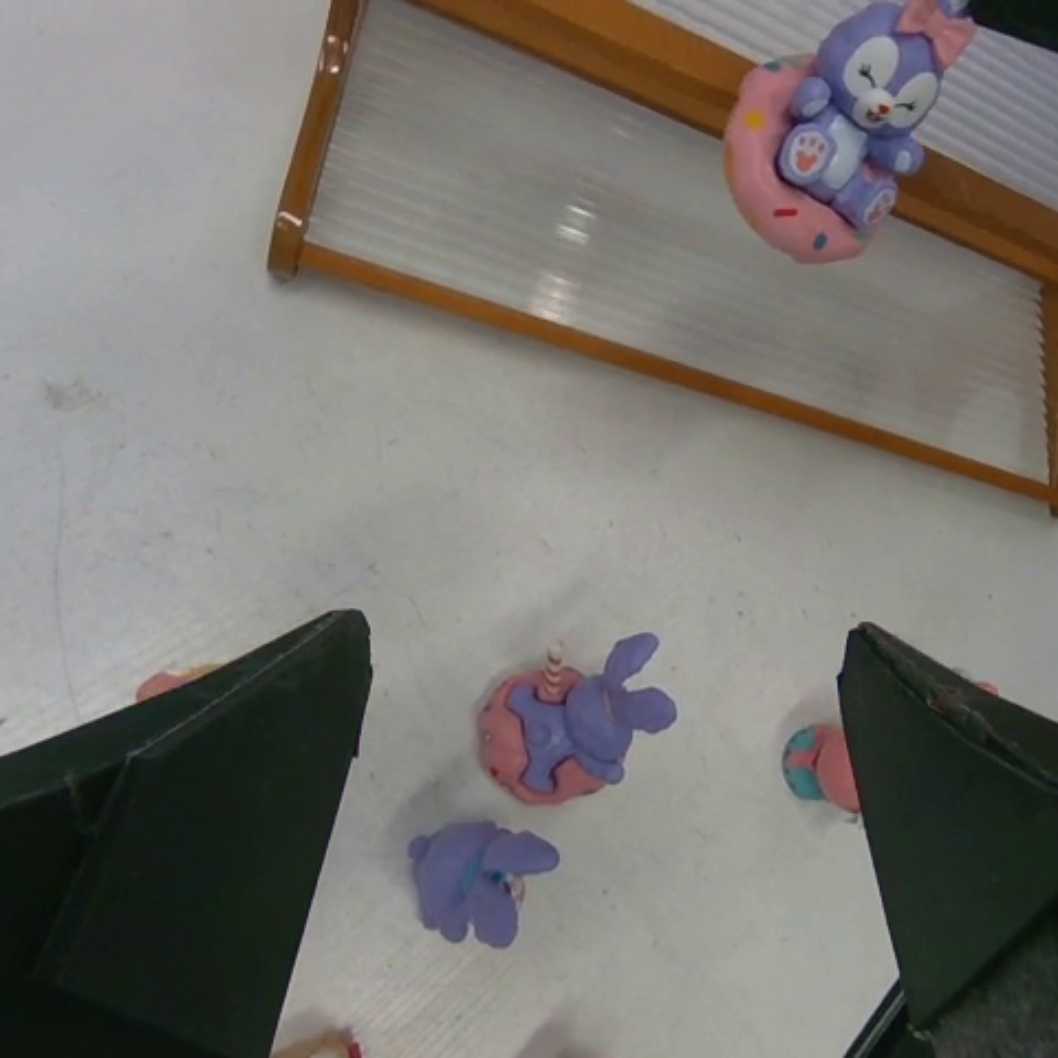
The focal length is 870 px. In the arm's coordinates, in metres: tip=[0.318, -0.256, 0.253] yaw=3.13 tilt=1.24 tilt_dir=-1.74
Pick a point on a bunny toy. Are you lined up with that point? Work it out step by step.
Bunny toy: at (470, 865)
Going straight down, the gripper lands at: (381, 740)
Gap right in the picture ≈ 0.027 m
Gap up in the picture ≈ -0.045 m
Picture right, in the arm's axes = (cos(yaw), sin(yaw)) = (cos(3.13), sin(3.13)) = (-1.000, 0.012)
Picture up, in the arm's axes = (-sin(yaw), cos(yaw)) = (-0.012, -1.000)
Move = gap right × picture right + gap up × picture up = 0.027 × (-1.000, 0.012) + (-0.045) × (-0.012, -1.000) = (-0.026, 0.045) m
Target = tip + move = (0.318, -0.256) + (-0.026, 0.045) = (0.292, -0.211) m
Distance to move = √((-0.026)² + 0.045²) = 0.052 m
Lined up (within 0.02 m)? 0.052 ≥ 0.02, so no
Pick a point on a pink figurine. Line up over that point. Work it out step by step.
Pink figurine: at (558, 728)
Going straight down, the gripper lands at: (381, 740)
Gap right in the picture ≈ 0.066 m
Gap up in the picture ≈ 0.007 m
Picture right, in the arm's axes = (cos(yaw), sin(yaw)) = (cos(3.13), sin(3.13)) = (-1.000, 0.012)
Picture up, in the arm's axes = (-sin(yaw), cos(yaw)) = (-0.012, -1.000)
Move = gap right × picture right + gap up × picture up = 0.066 × (-1.000, 0.012) + 0.007 × (-0.012, -1.000) = (-0.066, -0.006) m
Target = tip + move = (0.318, -0.256) + (-0.066, -0.006) = (0.252, -0.262) m
Distance to move = √((-0.066)² + (-0.006)²) = 0.066 m
Already lined up (within 0.02 m)? 0.066 ≥ 0.02, so no
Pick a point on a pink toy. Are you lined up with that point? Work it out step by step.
Pink toy: at (783, 214)
Going straight down, the gripper lands at: (381, 740)
Gap right in the picture ≈ 0.067 m
Gap up in the picture ≈ 0.137 m
Picture right, in the arm's axes = (cos(yaw), sin(yaw)) = (cos(3.13), sin(3.13)) = (-1.000, 0.012)
Picture up, in the arm's axes = (-sin(yaw), cos(yaw)) = (-0.012, -1.000)
Move = gap right × picture right + gap up × picture up = 0.067 × (-1.000, 0.012) + 0.137 × (-0.012, -1.000) = (-0.069, -0.136) m
Target = tip + move = (0.318, -0.256) + (-0.069, -0.136) = (0.249, -0.392) m
Distance to move = √((-0.069)² + (-0.136)²) = 0.153 m
Lined up (within 0.02 m)? 0.153 ≥ 0.02, so no
